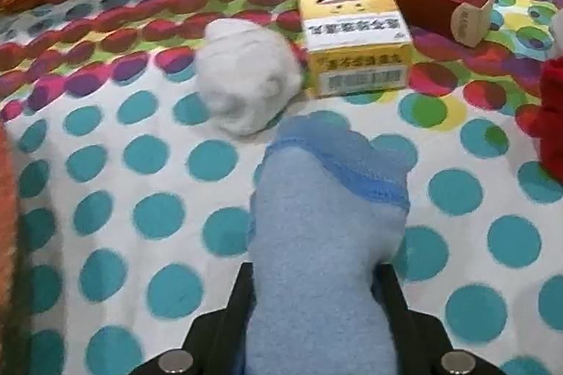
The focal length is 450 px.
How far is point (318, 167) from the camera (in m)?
0.114
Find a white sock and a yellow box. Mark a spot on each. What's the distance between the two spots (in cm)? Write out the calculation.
White sock: at (247, 68), depth ≈ 19.8 cm
Yellow box: at (357, 38), depth ≈ 20.9 cm
Difference across the image ≈ 5.3 cm
Depth difference = 20.9 - 19.8 = 1.1 cm
Total distance = √(difference across the image² + depth difference²) = √(5.3² + 1.1²) = 5.4 cm
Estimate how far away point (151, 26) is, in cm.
28.2
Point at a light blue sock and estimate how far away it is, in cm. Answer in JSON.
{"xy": [329, 210], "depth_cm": 10.7}
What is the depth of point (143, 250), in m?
0.177
